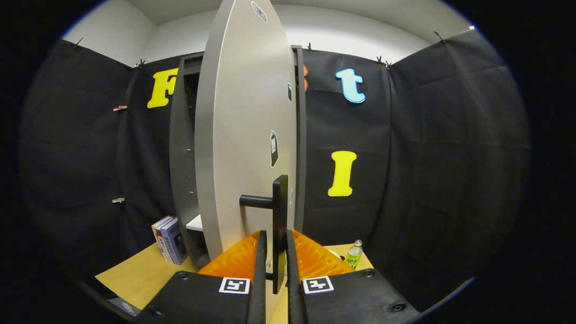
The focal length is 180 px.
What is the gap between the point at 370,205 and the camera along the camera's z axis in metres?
1.064

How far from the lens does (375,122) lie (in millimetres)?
1016

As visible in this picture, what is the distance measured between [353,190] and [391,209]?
1.013 feet

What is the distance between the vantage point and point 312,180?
103.9 centimetres

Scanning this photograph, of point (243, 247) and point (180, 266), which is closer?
point (243, 247)

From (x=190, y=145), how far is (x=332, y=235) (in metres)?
1.054

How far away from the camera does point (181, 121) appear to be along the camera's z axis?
47.9 cm

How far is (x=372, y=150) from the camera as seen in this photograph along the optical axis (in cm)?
102.9

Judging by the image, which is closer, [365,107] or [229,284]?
[229,284]

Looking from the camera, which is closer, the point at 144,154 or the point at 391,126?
the point at 144,154

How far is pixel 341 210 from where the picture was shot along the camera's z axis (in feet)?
3.496

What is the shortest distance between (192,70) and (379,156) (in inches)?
43.59

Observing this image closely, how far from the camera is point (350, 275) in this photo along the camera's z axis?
6.7 centimetres

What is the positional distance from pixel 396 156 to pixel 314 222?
71.1cm

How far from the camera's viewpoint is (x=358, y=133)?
3.344 feet

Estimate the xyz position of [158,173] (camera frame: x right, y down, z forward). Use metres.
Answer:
(-0.782, 0.082, 0.874)

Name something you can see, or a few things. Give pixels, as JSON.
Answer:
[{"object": "grey cabinet door", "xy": [245, 136]}, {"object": "black bar handle", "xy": [279, 222]}]

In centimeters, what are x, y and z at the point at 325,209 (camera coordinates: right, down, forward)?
(23.5, 33.9, 106.1)
